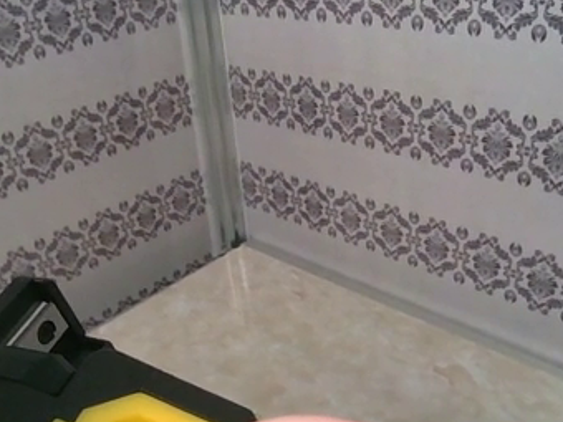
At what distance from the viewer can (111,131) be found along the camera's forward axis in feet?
2.609

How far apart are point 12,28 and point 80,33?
0.259 feet

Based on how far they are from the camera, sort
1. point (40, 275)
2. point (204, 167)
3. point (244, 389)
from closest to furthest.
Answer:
1. point (244, 389)
2. point (40, 275)
3. point (204, 167)

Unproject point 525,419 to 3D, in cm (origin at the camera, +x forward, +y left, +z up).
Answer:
(58.2, -21.9, -18.8)

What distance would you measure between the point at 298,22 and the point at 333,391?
405 mm

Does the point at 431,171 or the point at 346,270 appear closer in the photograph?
the point at 431,171

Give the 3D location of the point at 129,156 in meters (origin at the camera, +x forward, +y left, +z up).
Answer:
(0.824, 0.192, 0.069)

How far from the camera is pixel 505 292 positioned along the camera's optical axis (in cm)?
68.2

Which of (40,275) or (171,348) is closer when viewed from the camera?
(171,348)

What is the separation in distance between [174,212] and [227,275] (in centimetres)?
12.5

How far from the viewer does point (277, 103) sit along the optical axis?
2.681 feet

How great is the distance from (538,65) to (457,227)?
0.192 metres

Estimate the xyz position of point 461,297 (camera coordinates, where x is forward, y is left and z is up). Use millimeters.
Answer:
(724, -199, -96)

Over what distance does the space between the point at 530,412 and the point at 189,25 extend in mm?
588

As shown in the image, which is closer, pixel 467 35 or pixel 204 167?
pixel 467 35

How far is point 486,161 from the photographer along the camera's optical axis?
64.2 centimetres

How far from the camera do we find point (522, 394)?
60.9 centimetres

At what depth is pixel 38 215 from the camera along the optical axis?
2.469 ft

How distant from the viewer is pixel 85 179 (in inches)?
30.90

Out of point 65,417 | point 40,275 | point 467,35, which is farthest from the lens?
point 40,275

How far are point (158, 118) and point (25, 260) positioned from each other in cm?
24.2

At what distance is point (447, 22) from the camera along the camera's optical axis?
0.617m

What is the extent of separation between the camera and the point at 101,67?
0.764 meters
